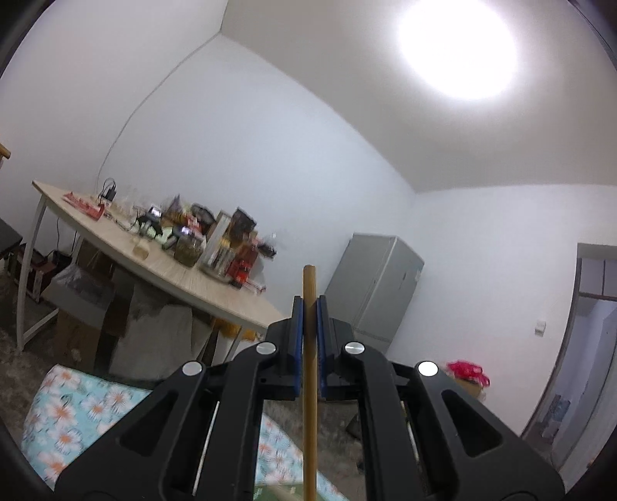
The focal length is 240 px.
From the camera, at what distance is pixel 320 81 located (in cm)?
211.4

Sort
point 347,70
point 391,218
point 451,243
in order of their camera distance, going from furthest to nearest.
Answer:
point 391,218
point 451,243
point 347,70

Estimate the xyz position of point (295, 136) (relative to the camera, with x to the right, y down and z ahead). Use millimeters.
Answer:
(-142, -1094, 2216)

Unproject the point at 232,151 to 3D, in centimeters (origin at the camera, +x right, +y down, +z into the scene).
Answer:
(-69.7, -84.3, 194.3)

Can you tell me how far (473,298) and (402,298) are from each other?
71.5cm

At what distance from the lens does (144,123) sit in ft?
4.982

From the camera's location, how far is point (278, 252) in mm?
2224

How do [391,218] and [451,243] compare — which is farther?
[391,218]

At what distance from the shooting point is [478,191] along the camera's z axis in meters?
2.216

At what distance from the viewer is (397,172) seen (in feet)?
9.627

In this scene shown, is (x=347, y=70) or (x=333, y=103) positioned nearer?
(x=347, y=70)

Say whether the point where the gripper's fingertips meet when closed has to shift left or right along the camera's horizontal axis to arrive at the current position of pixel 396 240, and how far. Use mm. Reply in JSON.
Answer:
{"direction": "right", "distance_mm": 766}

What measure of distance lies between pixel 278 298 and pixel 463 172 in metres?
2.519

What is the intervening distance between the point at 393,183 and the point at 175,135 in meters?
2.580

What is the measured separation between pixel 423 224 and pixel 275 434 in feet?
9.219

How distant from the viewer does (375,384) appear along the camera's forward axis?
61mm

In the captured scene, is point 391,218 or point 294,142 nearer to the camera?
point 294,142

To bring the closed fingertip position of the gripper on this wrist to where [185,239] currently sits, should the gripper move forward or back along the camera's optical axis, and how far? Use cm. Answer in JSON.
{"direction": "forward", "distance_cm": 83.7}

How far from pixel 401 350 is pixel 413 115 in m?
2.406

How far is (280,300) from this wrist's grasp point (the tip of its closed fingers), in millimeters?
2215

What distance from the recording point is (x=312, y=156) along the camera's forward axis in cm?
231.9

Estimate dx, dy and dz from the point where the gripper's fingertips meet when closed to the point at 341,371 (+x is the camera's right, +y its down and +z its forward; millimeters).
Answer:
(11, 10, -56)

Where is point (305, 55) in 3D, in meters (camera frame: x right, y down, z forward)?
(-0.041, -1.911, 1.822)

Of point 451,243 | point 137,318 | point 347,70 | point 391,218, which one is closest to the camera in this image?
point 137,318

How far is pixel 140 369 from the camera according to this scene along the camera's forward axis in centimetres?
86.0

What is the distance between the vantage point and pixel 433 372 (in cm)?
6.3

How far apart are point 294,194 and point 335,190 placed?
0.483 metres
